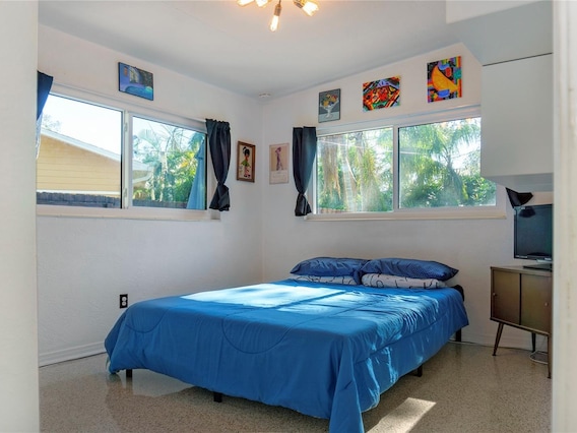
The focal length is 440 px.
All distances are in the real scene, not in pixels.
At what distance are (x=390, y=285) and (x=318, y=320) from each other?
5.02 ft

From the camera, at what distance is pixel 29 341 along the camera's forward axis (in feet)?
1.60

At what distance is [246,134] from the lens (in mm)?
5066

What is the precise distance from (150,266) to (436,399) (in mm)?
2622

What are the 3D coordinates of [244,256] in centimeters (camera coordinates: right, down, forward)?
(-50, 46, 501)

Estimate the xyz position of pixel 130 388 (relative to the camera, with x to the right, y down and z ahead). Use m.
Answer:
(-0.99, 1.08, 2.78)

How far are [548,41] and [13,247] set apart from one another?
0.92 m

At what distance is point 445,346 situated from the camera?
3.80 meters

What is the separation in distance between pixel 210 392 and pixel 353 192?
2694 mm

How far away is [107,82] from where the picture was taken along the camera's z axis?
3.72 meters

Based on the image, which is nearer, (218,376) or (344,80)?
(218,376)

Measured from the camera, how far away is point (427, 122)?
421 centimetres

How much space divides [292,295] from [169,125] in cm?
218

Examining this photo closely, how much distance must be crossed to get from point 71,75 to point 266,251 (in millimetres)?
2740

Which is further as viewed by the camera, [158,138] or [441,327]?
[158,138]

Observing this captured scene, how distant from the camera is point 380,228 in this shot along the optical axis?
4.42m

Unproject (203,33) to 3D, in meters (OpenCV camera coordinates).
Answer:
(-0.67, -1.46, 3.51)

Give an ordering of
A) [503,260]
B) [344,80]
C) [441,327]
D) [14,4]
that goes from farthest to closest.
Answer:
1. [344,80]
2. [503,260]
3. [441,327]
4. [14,4]

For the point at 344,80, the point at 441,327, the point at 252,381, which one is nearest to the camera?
the point at 252,381

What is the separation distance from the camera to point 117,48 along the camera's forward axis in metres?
3.72

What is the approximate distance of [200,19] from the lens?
10.8 feet

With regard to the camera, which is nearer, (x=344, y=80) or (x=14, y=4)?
(x=14, y=4)

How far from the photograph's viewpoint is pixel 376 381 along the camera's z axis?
2128 mm
